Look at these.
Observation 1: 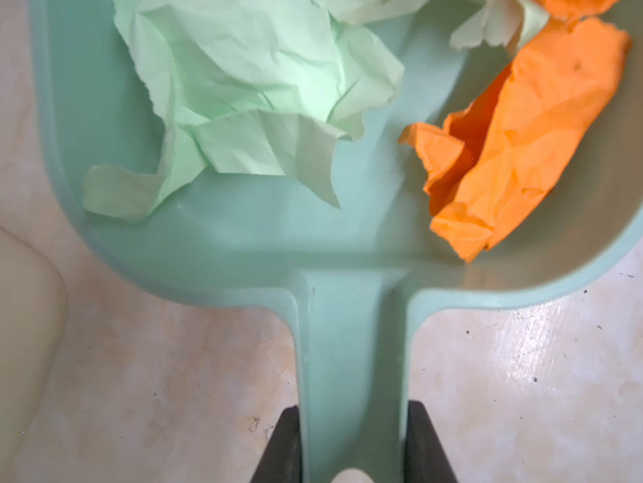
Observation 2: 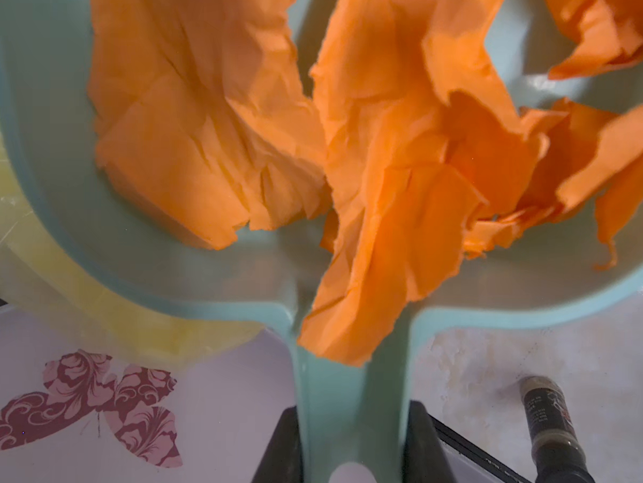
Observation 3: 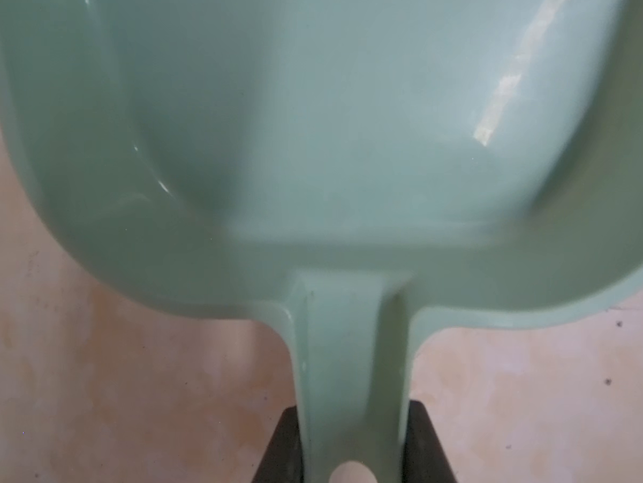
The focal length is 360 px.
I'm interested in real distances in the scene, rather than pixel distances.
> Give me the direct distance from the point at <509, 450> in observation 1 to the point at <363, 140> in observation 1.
0.219 metres
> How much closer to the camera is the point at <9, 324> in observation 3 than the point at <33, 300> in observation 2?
0.054 metres
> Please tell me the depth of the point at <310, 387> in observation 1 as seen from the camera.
0.076 metres
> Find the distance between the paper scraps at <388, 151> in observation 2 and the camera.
0.076 metres
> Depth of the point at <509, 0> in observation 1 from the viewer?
0.072 metres
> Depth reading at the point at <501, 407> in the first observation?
0.222 metres
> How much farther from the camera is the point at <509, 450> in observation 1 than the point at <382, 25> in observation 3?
0.132 metres
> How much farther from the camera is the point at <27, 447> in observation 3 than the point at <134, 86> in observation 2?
0.064 metres
